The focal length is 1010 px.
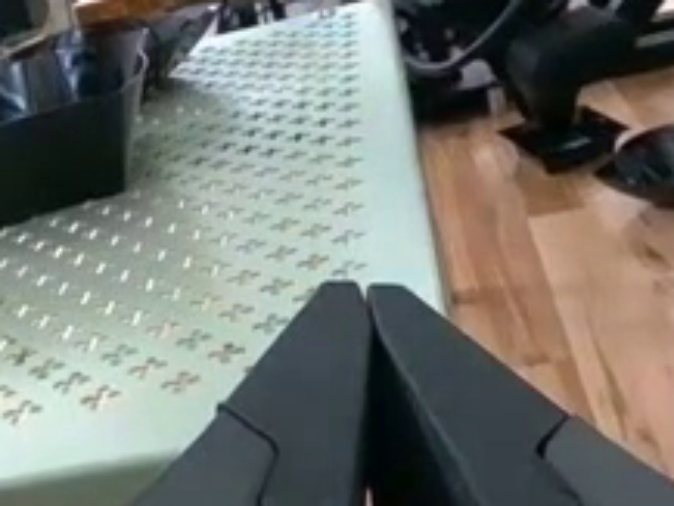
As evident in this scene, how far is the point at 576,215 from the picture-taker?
665 mm

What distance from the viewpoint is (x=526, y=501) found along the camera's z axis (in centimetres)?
6.5

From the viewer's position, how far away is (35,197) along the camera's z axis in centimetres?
31.7

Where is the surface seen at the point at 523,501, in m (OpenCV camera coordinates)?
(0.012, 0.015, 0.065)

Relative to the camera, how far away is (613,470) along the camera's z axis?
0.228ft

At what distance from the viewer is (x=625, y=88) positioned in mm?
883

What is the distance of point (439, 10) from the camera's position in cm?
56.6

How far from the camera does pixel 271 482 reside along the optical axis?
2.56 inches

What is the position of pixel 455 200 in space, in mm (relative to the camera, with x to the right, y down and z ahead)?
(84, -39, 737)

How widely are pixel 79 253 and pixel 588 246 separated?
0.409 meters

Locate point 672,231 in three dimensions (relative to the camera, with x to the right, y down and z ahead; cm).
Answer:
(20.2, -1.4, 62.0)

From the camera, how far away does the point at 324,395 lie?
0.079 meters

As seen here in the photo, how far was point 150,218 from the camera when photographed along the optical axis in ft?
0.969
